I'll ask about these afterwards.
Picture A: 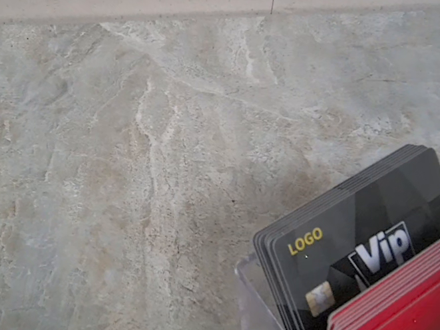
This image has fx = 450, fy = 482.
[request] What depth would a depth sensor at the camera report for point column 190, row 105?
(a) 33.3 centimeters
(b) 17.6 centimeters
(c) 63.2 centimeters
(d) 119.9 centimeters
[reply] (a)
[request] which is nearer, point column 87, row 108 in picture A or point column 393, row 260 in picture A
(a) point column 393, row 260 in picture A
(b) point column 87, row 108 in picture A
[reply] (a)
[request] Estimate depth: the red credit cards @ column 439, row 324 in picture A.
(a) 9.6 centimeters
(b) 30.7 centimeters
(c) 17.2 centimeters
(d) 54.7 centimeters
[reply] (c)
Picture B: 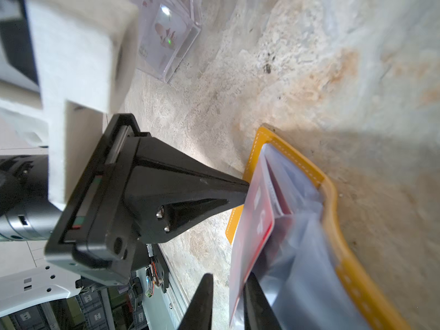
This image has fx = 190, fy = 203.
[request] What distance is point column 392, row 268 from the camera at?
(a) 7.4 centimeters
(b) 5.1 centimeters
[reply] (a)
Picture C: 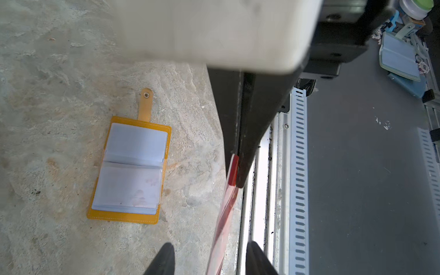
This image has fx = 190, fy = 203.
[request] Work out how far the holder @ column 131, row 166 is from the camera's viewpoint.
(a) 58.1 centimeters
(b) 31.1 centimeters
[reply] (b)
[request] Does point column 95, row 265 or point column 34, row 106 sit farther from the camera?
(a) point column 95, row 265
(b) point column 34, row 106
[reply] (b)
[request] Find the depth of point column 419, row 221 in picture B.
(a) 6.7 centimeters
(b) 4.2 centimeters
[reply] (a)
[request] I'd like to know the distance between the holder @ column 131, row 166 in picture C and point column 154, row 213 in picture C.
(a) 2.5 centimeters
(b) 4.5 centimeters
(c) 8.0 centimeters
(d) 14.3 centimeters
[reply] (c)
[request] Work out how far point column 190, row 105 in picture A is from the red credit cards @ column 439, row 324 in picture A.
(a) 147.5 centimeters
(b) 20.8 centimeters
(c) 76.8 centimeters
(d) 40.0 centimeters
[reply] (b)
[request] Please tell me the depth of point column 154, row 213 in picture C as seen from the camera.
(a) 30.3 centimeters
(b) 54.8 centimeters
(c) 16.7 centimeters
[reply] (a)
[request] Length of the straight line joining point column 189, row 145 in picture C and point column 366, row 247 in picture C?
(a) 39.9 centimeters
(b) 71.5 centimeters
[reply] (a)
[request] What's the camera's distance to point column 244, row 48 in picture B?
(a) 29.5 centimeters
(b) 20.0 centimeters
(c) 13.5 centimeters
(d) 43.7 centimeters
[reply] (c)
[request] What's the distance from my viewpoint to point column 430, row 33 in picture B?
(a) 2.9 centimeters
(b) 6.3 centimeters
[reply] (b)
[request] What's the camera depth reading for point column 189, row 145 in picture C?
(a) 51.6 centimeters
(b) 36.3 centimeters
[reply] (b)
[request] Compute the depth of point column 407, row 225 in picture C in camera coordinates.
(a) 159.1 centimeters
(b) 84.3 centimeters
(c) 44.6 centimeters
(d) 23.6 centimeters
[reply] (c)
